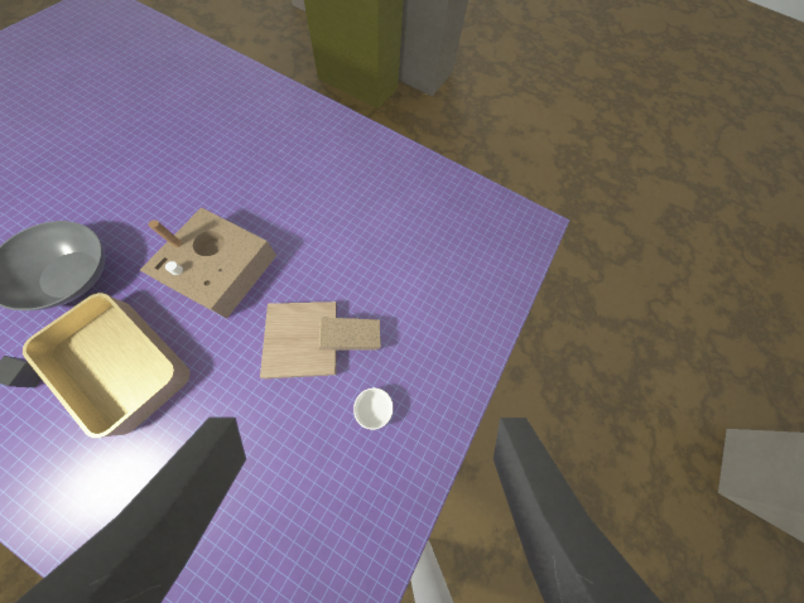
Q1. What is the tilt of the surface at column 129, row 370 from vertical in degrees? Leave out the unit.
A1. 90

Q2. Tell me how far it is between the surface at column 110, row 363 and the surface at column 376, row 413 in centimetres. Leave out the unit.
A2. 39.0

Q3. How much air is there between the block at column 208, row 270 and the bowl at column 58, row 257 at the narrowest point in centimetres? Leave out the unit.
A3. 6.2

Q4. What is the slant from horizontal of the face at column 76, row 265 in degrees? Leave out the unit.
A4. 0

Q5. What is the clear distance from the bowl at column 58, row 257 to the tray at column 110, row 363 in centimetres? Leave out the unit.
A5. 1.4

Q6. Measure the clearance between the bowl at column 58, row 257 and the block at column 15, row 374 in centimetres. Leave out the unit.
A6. 6.1

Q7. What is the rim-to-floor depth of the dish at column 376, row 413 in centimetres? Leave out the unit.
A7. 2.0

